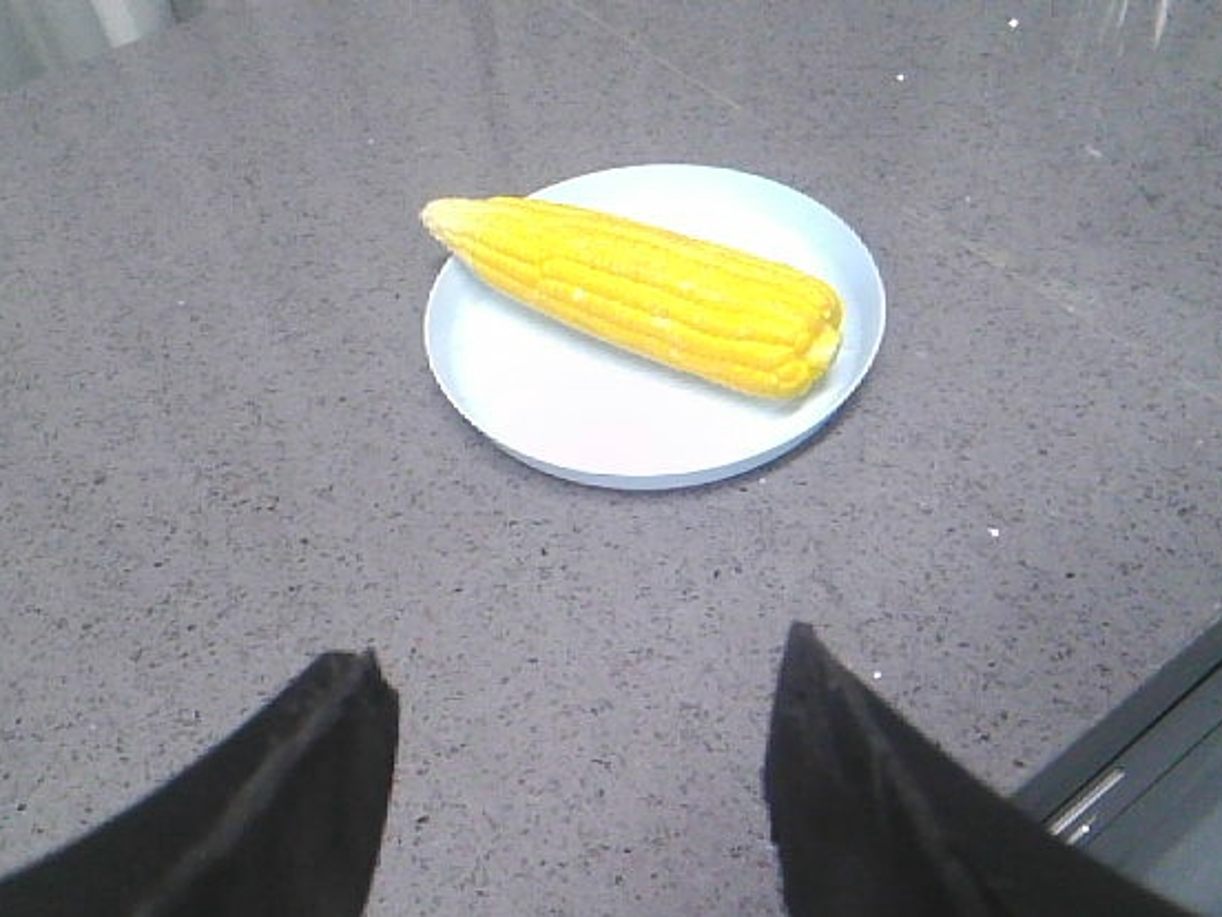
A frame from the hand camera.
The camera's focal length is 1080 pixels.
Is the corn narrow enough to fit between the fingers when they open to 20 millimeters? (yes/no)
no
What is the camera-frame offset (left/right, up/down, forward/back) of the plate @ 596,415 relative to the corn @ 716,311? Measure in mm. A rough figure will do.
left 43 / down 36 / forward 25
